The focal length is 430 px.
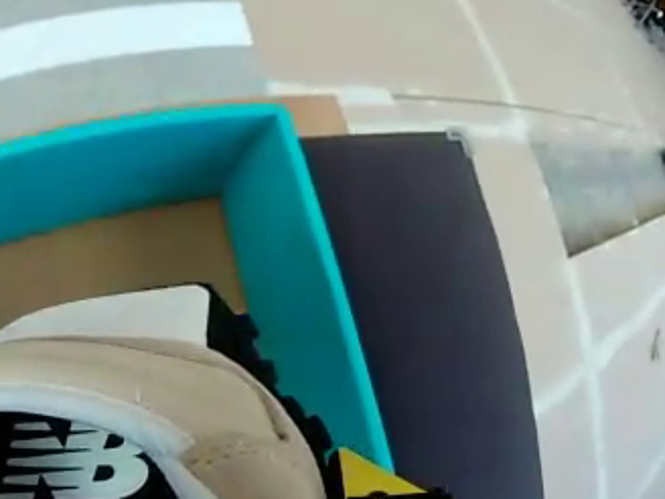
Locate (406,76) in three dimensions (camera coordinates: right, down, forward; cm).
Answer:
(30.6, -71.5, 164.0)

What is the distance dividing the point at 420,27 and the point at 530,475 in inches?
74.08

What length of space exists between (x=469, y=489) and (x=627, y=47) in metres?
5.441

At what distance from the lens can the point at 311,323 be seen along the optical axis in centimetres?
24.4

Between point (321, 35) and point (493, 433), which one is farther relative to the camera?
point (321, 35)

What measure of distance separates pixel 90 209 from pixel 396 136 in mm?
324

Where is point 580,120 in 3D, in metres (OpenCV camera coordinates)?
(1.630, -0.883, 2.391)

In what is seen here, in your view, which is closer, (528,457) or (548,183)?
(528,457)

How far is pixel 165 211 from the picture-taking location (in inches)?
12.44

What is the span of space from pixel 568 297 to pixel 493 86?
109.7cm

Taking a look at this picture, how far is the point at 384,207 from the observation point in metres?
0.429

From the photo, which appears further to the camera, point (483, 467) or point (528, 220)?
point (528, 220)

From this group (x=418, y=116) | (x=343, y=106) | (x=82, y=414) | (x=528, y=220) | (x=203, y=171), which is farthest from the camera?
(x=528, y=220)

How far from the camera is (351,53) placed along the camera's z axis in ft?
5.020

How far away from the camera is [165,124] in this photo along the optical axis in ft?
0.657

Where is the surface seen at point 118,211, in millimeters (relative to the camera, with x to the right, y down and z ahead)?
(-160, -31, 293)

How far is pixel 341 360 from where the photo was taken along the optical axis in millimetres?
223

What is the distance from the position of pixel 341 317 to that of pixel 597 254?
2406 mm

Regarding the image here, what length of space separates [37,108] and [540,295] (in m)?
2.010

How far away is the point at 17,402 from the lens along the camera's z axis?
59mm

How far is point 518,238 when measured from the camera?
5.694 feet

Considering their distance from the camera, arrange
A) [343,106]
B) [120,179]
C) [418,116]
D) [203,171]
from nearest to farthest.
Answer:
1. [120,179]
2. [203,171]
3. [343,106]
4. [418,116]

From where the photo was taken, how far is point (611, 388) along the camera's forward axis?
6.393 ft
